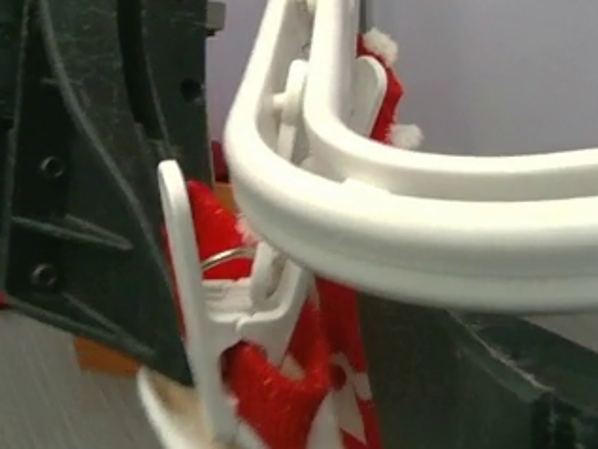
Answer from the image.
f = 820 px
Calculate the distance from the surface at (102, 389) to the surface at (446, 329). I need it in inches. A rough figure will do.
Approximately 25in.
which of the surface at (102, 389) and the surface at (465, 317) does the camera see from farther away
The surface at (102, 389).
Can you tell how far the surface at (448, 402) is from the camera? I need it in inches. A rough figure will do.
Approximately 4in.
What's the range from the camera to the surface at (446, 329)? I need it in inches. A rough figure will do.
Approximately 4in.
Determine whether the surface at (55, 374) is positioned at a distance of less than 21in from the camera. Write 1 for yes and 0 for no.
0
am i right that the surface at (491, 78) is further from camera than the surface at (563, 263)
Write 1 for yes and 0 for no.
1
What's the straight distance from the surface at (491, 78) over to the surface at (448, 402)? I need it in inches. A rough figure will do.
Approximately 31in.
